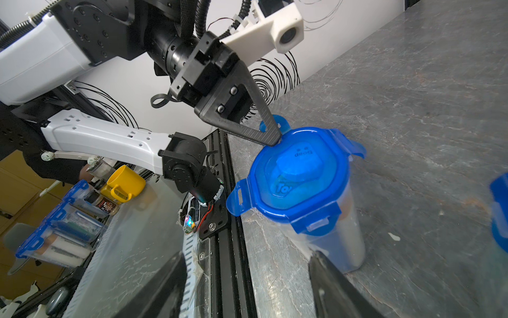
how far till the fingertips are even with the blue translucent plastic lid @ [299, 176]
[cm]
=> ~5.4 centimetres.
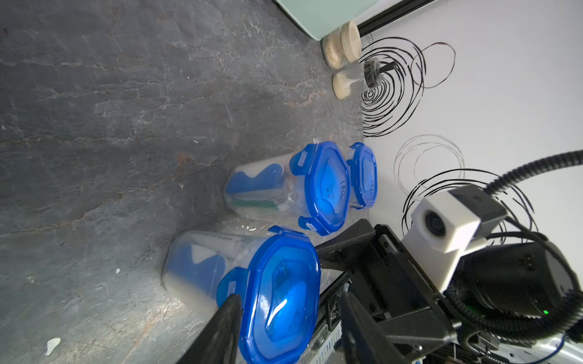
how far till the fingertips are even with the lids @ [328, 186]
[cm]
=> ~11.2 centimetres.
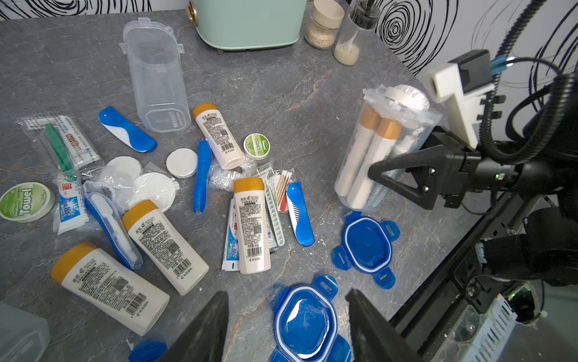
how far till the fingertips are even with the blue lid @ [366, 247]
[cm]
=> ~18.5 centimetres.
